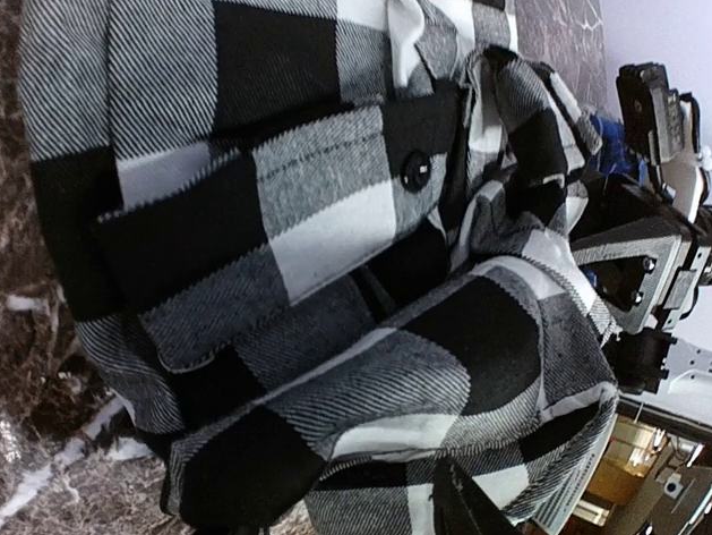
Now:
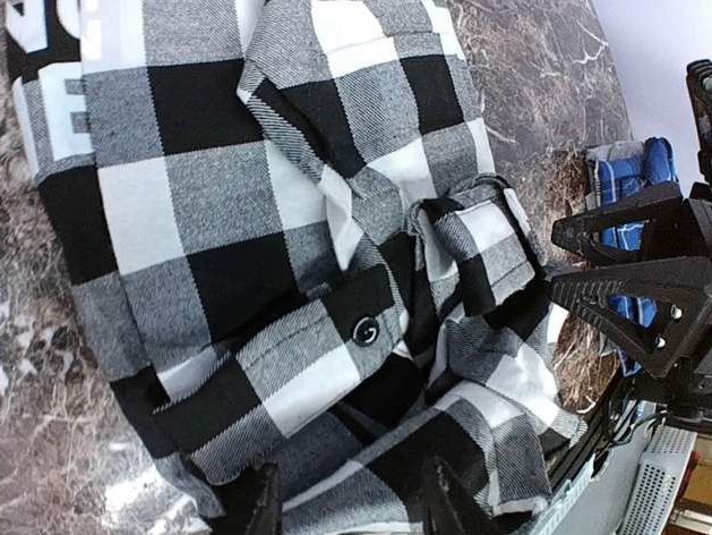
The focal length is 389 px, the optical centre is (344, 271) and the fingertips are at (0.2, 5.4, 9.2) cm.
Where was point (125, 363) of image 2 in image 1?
[70, 126]
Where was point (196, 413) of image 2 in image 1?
[167, 235]
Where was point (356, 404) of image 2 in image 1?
[379, 274]
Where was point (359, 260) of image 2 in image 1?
[414, 86]
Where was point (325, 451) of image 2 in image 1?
[336, 335]
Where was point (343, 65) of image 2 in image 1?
out of view
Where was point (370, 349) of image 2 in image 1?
[414, 199]
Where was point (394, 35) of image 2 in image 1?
out of view
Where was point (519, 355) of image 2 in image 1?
[546, 233]
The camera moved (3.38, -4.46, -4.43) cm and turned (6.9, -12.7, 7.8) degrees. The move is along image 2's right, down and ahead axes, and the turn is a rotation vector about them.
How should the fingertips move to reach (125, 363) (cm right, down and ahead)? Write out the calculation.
In image 1: (70, 126)
Lens distortion: too large to triangulate
Estimated depth ≈ 11.5 cm
Right of the camera ≈ -7.4 cm
Down from the camera ≈ 3.1 cm
From the fingertips = (right, down, depth) - fingertips = (-7.4, 3.1, 11.5) - (0.2, 5.4, 9.2) = (-7.6, -2.3, 2.3) cm
Would the fingertips close on that exact spot? no
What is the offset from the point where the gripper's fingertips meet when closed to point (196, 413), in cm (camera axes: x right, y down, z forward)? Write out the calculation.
In image 1: (167, 235)
Lens distortion: too large to triangulate
Estimated depth ≈ 12.6 cm
Right of the camera ≈ -5.3 cm
Down from the camera ≈ 5.1 cm
From the fingertips = (right, down, depth) - fingertips = (-5.3, 5.1, 12.6) - (0.2, 5.4, 9.2) = (-5.5, -0.3, 3.4) cm
Would the fingertips close on that exact spot? no
